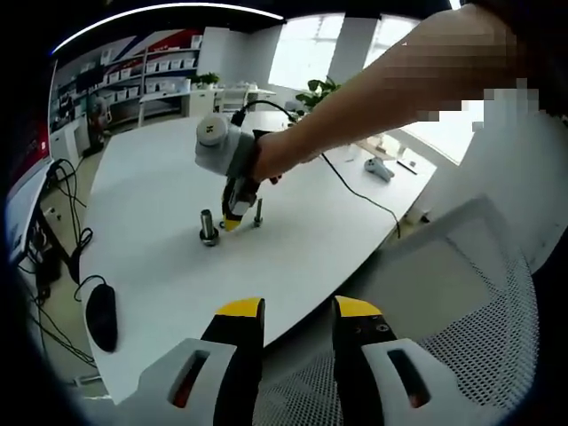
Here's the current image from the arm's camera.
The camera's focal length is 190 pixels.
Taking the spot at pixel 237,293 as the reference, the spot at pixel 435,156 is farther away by 157 centimetres.
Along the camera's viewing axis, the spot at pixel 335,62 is 244 centimetres out.
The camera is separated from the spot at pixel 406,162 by 112 centimetres.
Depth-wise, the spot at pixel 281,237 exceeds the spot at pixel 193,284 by 12 centimetres.
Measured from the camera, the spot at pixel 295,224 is 41 centimetres away.
